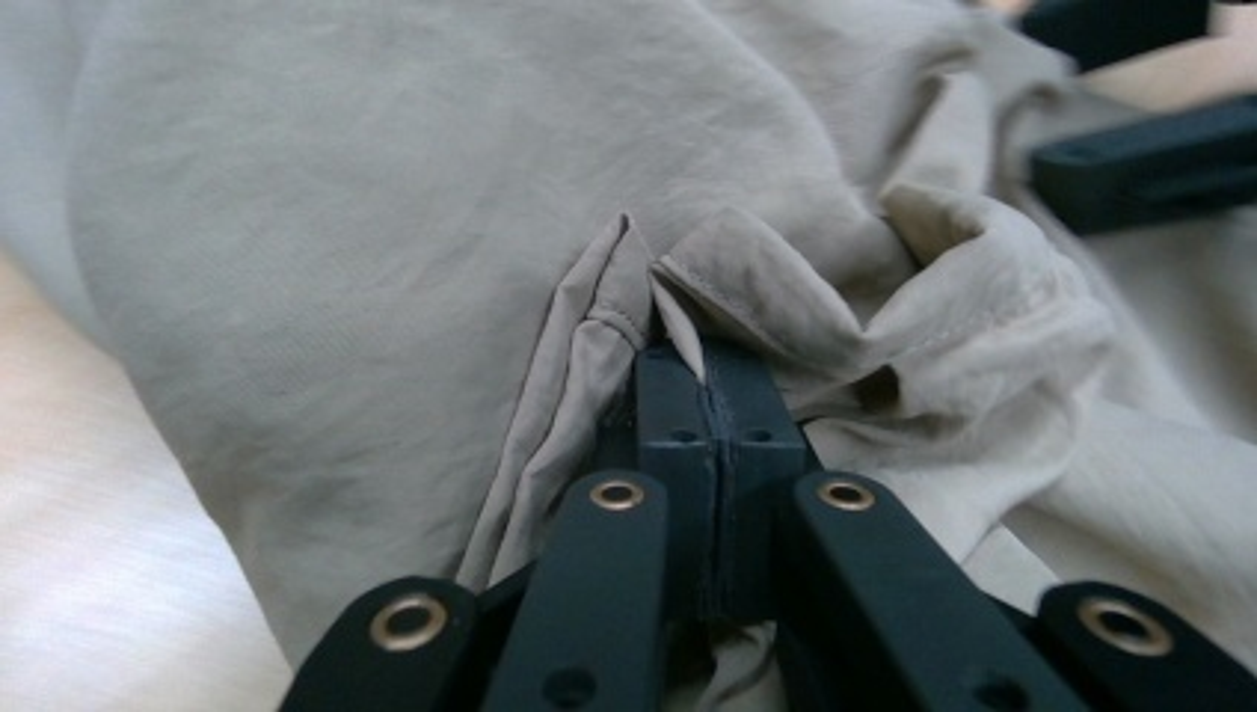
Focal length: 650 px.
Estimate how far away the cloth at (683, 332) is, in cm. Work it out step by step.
Real span ~ 19.0 cm
Edge pixels: (96, 332), (1139, 332)
Span in the image = 1139 - 96 = 1043 px
Depth = focal length * real span / span in the image = 650 * 19.0 / 1043 = 11.8 cm
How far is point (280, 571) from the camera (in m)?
0.085
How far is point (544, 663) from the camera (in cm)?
5.0
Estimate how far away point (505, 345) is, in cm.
10.3
